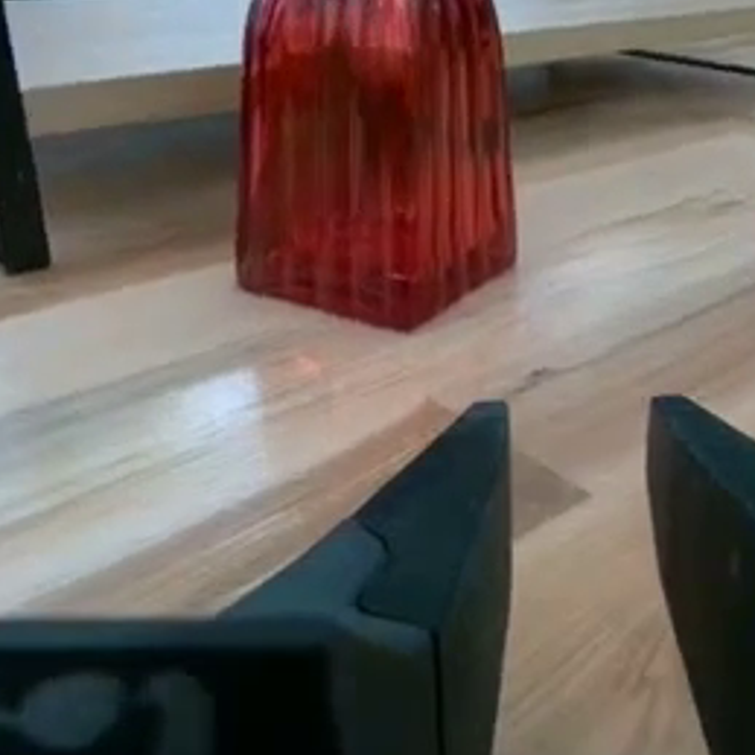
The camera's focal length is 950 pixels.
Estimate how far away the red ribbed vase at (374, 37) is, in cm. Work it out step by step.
Actual size ≈ 5.7 cm
Opposite edges: (243, 37), (499, 37)
Size in pixels = 499 − 243 = 256 px
Distance from the camera = focal length × actual size / size in pixels = 950 × 5.7 / 256 = 21.2 cm
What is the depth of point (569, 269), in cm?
22.4
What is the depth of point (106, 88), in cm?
23.3
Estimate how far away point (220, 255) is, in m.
0.23
